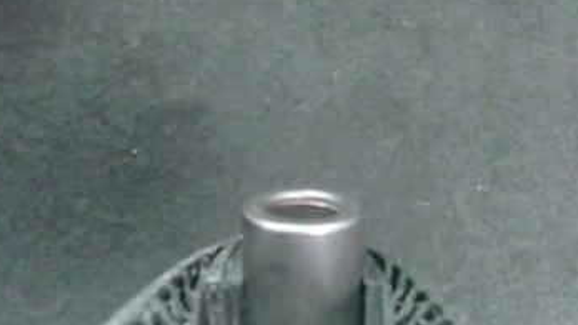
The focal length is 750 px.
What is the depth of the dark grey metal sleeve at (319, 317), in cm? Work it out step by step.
Real size ≈ 1.9 cm
Edges: (244, 317), (362, 317)
Apparent size = 362 - 244 = 118 px
Distance from the camera = focal length * real size / apparent size = 750 * 1.9 / 118 = 12.1 cm
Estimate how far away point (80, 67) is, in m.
0.21
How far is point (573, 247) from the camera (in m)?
0.20
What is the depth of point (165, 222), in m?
0.20
